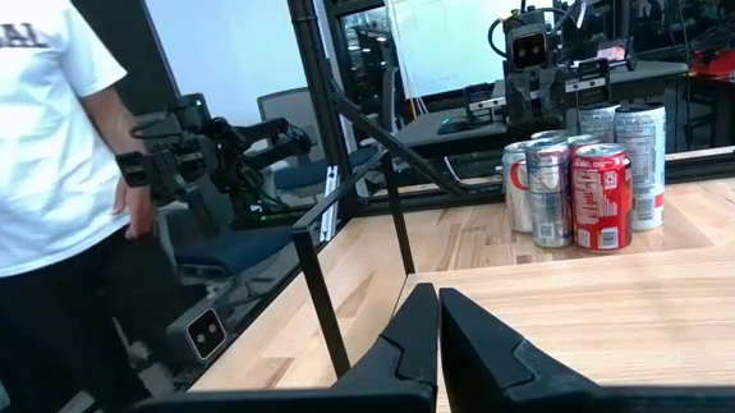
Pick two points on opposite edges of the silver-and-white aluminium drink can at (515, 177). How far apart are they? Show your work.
Physical span: about 12.5 cm
Opposite edges: (512, 144), (520, 232)
Span in pixels = sqrt((520 - 512)^2 + (232 - 144)^2) = 88 px
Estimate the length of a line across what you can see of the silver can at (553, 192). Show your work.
Physical span: about 4.9 cm
Opposite edges: (530, 194), (571, 192)
Span in pixels = sqrt((571 - 530)^2 + (194 - 192)^2) = 41 px
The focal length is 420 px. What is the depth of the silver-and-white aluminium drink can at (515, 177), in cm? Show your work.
Distance = focal length * physical span / span in pixels = 420 * 12.5 / 88 = 59.7 cm
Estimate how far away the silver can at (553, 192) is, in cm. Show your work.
Distance = focal length * physical span / span in pixels = 420 * 4.9 / 41 = 50.2 cm
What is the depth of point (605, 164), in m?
0.458
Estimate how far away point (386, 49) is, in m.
3.317
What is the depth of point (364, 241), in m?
0.697
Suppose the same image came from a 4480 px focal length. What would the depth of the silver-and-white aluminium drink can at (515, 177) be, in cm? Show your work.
Distance = focal length * physical span / span in pixels = 4480 * 12.5 / 88 = 636.4 cm
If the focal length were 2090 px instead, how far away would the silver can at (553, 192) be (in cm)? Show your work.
Distance = focal length * physical span / span in pixels = 2090 * 4.9 / 41 = 249.8 cm
